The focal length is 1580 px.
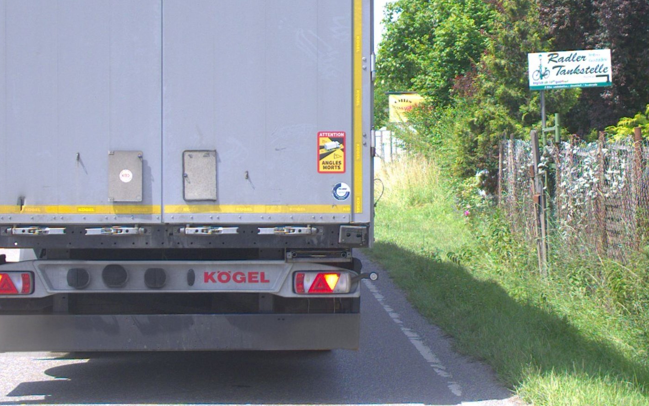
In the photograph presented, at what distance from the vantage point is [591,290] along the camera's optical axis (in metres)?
16.0

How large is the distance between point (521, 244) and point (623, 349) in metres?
8.54

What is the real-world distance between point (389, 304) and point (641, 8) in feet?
62.1

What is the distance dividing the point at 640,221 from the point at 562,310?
43.1 inches

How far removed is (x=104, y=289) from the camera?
950 cm

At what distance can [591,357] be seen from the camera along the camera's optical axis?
12.6m

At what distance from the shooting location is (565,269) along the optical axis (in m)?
17.6

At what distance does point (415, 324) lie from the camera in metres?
14.5

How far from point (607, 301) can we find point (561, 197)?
13.9 ft

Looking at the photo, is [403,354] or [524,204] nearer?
[403,354]

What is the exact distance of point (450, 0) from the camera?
2182 inches

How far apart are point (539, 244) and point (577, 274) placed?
3431mm

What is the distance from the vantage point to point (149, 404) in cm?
965

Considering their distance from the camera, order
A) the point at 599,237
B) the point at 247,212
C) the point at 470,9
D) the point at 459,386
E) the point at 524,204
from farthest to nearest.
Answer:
the point at 470,9 > the point at 524,204 > the point at 599,237 > the point at 459,386 > the point at 247,212

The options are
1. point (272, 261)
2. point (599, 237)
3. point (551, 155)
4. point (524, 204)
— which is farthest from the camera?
point (524, 204)

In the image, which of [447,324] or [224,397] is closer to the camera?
[224,397]

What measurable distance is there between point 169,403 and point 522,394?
7.31 ft

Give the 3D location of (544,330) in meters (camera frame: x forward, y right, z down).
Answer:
(13.60, 1.89, 1.09)

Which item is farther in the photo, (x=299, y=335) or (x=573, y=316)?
(x=573, y=316)

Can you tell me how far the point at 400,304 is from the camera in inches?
648

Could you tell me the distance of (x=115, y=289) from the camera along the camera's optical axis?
31.2 feet

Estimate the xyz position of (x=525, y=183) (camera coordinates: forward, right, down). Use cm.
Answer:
(2323, 294, -28)

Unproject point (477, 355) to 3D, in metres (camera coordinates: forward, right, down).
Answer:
(11.91, 1.15, 1.14)
